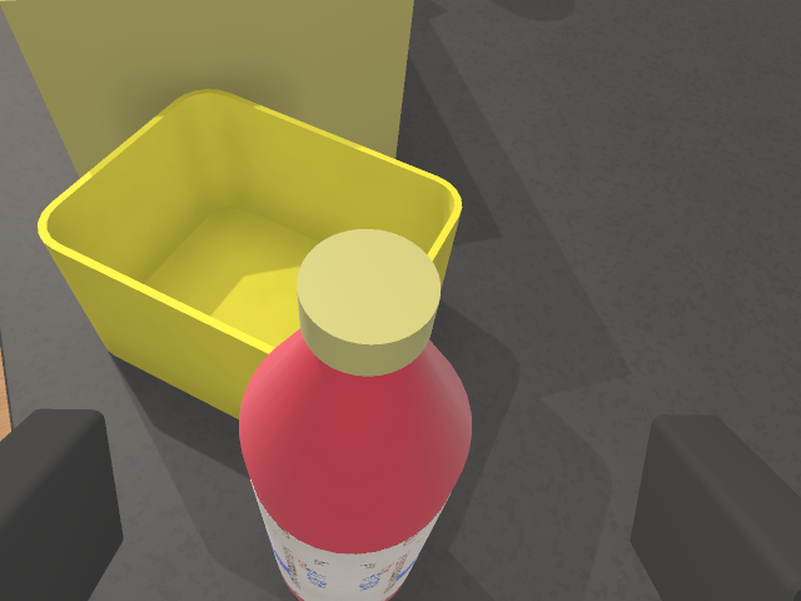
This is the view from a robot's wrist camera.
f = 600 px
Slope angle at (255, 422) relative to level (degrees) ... 64
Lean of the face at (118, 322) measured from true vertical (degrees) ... 0
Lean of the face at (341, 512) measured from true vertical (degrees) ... 27
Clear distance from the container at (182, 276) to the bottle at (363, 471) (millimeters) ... 7
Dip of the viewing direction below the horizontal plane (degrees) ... 54
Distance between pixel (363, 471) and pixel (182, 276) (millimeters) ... 271
